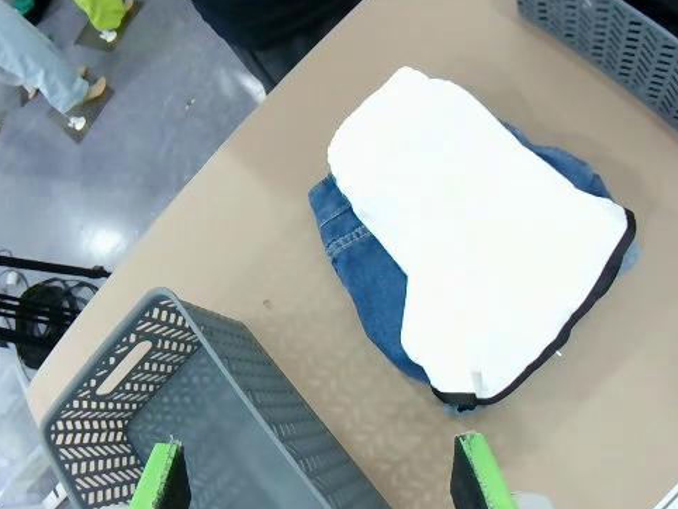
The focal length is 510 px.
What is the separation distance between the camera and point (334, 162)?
18.18 inches

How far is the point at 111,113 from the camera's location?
1.950 metres

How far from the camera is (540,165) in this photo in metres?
0.403

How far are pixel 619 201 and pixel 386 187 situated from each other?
0.222 metres

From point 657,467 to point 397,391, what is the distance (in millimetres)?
256

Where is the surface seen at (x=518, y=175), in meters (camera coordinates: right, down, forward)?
(0.148, -0.067, 0.402)

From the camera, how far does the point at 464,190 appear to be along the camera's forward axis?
414mm

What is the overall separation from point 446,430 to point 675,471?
0.728ft

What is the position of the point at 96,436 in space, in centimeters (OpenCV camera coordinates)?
(-26.6, 19.8, 49.0)

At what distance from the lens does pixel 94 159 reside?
191.6 centimetres

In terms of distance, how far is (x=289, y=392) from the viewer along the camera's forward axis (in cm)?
46.6

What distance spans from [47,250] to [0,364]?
1.713 ft

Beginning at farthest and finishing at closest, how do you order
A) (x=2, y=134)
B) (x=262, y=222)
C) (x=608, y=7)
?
(x=2, y=134) > (x=262, y=222) > (x=608, y=7)

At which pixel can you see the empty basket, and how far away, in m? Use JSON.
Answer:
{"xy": [308, 470], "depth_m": 0.366}

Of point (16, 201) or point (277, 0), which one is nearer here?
point (277, 0)

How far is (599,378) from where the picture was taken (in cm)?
39.8

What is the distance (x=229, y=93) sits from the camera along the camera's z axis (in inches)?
68.60

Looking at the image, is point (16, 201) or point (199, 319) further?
point (16, 201)
